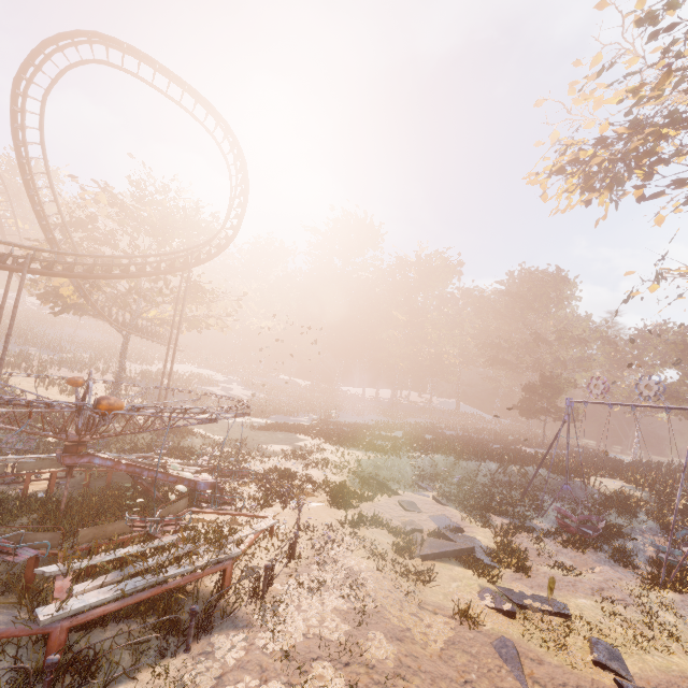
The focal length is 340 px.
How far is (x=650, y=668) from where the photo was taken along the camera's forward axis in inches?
301

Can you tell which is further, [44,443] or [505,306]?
[505,306]

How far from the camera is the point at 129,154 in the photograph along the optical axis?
31641 millimetres

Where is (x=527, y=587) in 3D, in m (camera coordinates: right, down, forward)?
(5.57, 7.39, 10.45)

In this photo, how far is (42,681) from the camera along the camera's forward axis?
17.0 ft

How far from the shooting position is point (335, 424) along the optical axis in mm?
38625

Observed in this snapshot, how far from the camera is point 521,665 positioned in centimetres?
716

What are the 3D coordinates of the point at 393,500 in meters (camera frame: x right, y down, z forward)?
(2.53, 7.91, 17.39)

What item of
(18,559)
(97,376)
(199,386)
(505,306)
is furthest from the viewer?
(505,306)

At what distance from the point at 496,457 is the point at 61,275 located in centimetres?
3110

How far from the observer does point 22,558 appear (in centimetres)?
616

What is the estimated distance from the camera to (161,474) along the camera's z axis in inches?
484

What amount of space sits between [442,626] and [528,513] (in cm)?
1256

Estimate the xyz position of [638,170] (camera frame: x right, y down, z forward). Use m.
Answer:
(17.85, -10.54, 20.89)

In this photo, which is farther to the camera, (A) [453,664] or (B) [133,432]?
(B) [133,432]

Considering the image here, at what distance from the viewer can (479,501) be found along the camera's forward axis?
18859 millimetres

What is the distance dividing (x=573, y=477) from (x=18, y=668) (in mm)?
26954

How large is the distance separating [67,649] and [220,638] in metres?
2.42

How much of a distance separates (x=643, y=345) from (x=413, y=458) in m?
49.0

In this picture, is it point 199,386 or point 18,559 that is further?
point 199,386

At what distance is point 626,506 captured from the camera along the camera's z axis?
19.1m

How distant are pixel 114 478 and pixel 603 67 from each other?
33.2m

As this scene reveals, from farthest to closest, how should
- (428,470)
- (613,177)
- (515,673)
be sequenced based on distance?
(428,470) → (613,177) → (515,673)
